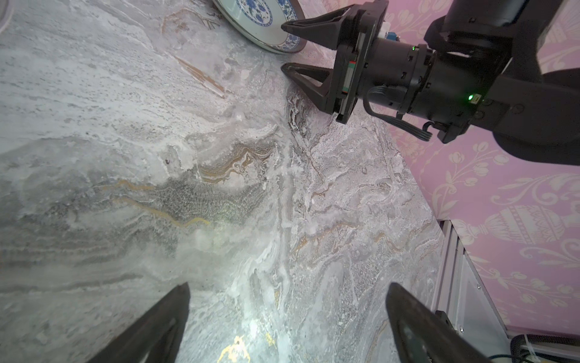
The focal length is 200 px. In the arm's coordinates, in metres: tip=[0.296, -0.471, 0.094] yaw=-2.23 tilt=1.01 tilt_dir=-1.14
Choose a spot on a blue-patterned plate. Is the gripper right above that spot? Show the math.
Blue-patterned plate: at (256, 17)
Going straight down, the gripper lands at: (223, 285)
Gap right in the picture ≈ 0.009 m
Gap up in the picture ≈ 0.290 m
Picture right, in the arm's axes = (cos(yaw), sin(yaw)) = (cos(-2.23), sin(-2.23)) = (-0.612, -0.790)
Picture up, in the arm's axes = (-sin(yaw), cos(yaw)) = (0.790, -0.612)
Move = gap right × picture right + gap up × picture up = 0.009 × (-0.612, -0.790) + 0.290 × (0.790, -0.612) = (0.224, -0.185) m
New position = tip + move = (0.296, -0.471) + (0.224, -0.185) = (0.520, -0.656) m
Distance to move = √(0.224² + (-0.185)²) = 0.291 m
Lined up (within 0.02 m)? 0.291 ≥ 0.02, so no
